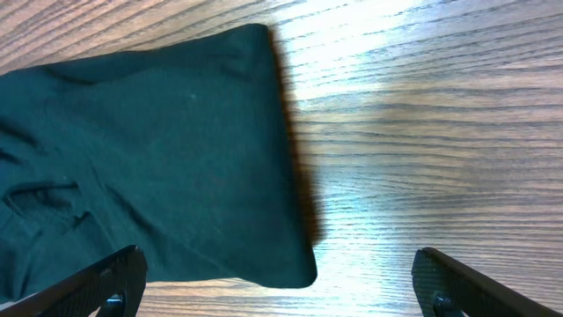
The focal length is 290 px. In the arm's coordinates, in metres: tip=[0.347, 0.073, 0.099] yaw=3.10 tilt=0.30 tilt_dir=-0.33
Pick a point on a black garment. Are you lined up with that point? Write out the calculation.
Black garment: pixel (145, 162)
Spot straight below the gripper: (325, 157)
Gap right in the image ≈ -0.137 m
Gap up in the image ≈ -0.015 m
Image right, in the arm's axes = (cos(yaw), sin(yaw)) = (cos(3.10), sin(3.10)) = (-0.999, 0.042)
Image up, in the arm's axes = (-sin(yaw), cos(yaw)) = (-0.042, -0.999)
Move = gap right * image right + gap up * image up = -0.137 * (-0.999, 0.042) + (-0.015) * (-0.042, -0.999) = (0.137, 0.009) m
New position = tip + move = (0.347, 0.073) + (0.137, 0.009) = (0.484, 0.082) m
Length of the move = sqrt(0.137^2 + 0.009^2) = 0.137 m
Lined up (within 0.02 m)? 0.137 >= 0.02, so no
